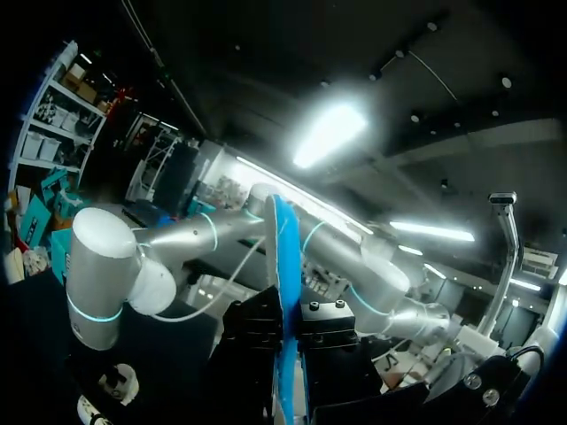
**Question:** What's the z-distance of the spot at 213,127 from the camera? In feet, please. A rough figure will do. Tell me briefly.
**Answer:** That's 16 feet.

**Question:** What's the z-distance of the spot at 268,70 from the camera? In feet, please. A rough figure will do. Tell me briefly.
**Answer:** That's 7 feet.

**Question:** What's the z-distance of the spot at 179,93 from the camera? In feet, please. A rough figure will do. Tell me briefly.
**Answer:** That's 10 feet.

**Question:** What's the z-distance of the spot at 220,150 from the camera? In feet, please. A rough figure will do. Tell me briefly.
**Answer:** That's 20 feet.

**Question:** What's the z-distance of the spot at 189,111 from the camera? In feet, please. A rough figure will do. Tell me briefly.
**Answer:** That's 13 feet.

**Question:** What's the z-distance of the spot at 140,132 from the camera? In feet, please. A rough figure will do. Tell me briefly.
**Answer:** That's 10 feet.

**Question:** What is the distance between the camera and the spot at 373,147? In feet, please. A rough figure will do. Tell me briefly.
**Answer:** I'd estimate 10 feet.

